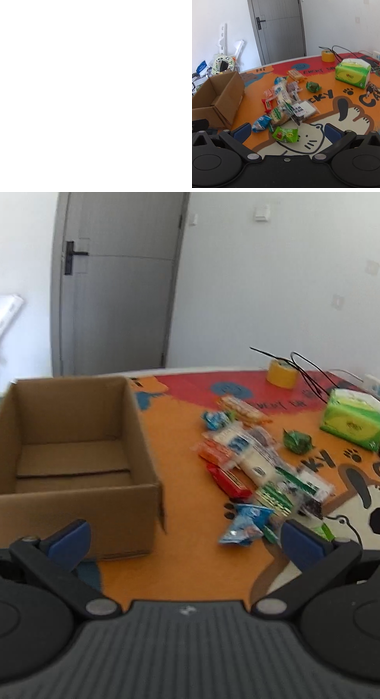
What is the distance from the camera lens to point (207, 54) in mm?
1686

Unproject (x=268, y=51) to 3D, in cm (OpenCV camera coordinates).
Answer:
(-32.2, -77.5, 196.2)

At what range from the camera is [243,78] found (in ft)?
1.92

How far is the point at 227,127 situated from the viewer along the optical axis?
0.968ft

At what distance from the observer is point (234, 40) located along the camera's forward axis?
1703 millimetres

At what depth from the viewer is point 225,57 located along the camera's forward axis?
1513 millimetres

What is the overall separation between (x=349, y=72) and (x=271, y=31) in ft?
5.87

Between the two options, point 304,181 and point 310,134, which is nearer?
point 304,181

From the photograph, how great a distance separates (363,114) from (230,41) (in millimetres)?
2099

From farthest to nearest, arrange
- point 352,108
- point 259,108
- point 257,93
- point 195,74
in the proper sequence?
1. point 195,74
2. point 257,93
3. point 259,108
4. point 352,108

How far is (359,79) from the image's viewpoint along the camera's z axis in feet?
1.14

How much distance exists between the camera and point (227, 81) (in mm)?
436

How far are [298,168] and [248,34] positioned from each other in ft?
6.81

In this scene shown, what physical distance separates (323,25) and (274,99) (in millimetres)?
1278

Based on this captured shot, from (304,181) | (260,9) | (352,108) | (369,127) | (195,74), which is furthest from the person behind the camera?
(195,74)

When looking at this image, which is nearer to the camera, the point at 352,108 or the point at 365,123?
the point at 365,123

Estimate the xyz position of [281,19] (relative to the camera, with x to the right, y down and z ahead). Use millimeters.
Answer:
(-82, -1287, 1669)

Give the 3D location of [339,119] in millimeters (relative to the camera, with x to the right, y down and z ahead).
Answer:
(148, 69, 286)

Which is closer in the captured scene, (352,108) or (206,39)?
(352,108)

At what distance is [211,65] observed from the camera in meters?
1.52

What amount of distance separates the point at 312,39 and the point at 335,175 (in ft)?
6.14

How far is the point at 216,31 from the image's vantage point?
1.50 meters

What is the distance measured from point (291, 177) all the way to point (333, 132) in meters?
0.08
